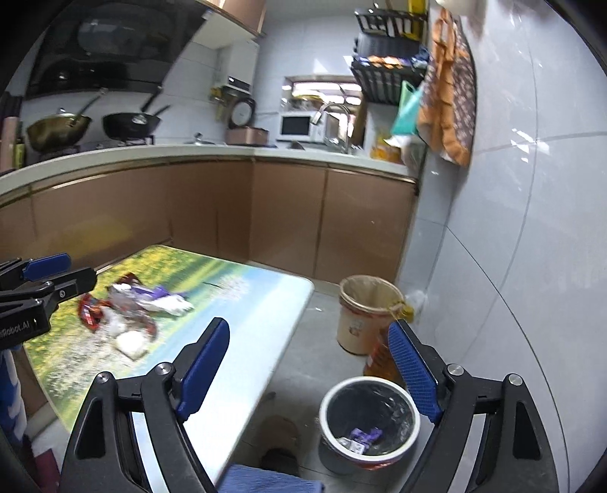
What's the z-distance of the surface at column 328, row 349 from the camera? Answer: About 99.3 centimetres from the camera.
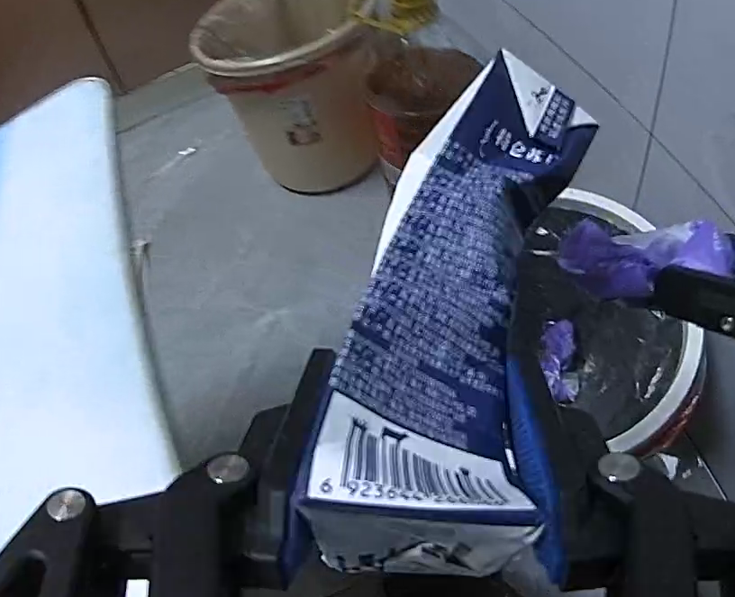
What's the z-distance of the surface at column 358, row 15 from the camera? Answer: About 55.5 centimetres from the camera.
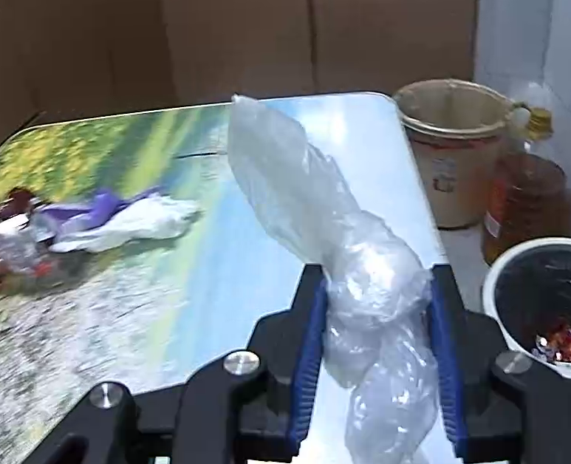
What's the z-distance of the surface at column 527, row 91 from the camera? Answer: About 92.0 centimetres from the camera.
